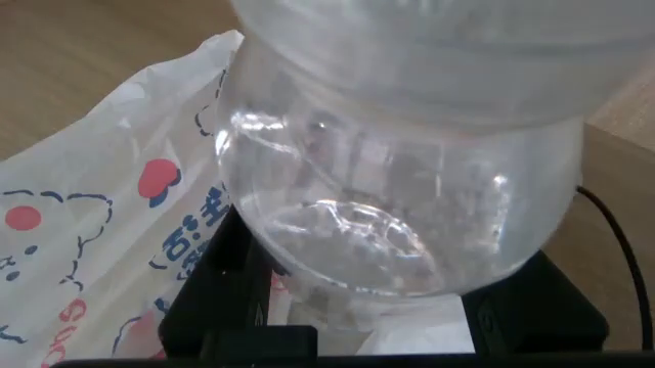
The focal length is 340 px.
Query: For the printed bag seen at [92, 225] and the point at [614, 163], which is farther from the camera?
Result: That would be the point at [614, 163].
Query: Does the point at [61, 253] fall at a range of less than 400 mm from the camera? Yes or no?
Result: Yes
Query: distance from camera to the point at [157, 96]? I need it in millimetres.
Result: Depth: 174 mm.
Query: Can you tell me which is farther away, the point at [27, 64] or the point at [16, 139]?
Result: I think the point at [27, 64].
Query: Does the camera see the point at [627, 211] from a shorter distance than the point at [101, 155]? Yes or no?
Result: No
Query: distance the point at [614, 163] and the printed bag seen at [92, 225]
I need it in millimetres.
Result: About 416 mm apart.
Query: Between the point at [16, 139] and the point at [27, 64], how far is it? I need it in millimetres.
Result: Looks like 98 mm.
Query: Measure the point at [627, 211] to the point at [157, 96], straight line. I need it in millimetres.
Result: Straight line: 369 mm.
